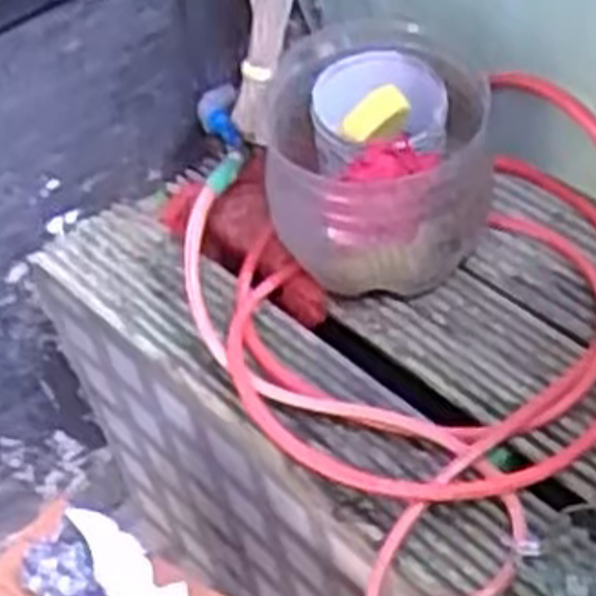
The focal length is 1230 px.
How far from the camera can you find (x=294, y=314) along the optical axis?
1.312 metres

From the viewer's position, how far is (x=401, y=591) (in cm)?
109.7

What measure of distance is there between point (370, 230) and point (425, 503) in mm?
270

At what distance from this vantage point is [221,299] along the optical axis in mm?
1334

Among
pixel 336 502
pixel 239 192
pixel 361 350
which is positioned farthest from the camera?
pixel 239 192

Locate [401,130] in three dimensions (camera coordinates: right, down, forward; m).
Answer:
(0.102, -0.163, 1.198)

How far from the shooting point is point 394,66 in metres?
1.248

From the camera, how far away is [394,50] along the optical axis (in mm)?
1243

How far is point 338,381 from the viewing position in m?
1.244

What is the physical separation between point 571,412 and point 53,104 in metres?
0.623

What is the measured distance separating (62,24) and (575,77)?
1.694ft

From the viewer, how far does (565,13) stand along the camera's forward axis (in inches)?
45.61

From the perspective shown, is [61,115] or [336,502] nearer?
[336,502]

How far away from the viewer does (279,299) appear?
1.304m

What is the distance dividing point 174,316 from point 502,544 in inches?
17.61

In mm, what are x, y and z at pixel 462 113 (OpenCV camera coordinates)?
(164, -184, 1225)

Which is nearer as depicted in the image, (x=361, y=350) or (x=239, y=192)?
(x=361, y=350)

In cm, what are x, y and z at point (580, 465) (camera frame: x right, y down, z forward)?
(26.3, 15.6, 112.9)

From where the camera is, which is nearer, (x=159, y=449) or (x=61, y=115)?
(x=61, y=115)

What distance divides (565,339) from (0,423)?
71.5 cm

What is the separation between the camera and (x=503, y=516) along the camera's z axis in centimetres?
109.8

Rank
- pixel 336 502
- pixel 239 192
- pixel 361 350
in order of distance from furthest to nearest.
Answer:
pixel 239 192 → pixel 361 350 → pixel 336 502

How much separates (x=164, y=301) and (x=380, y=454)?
0.329 m
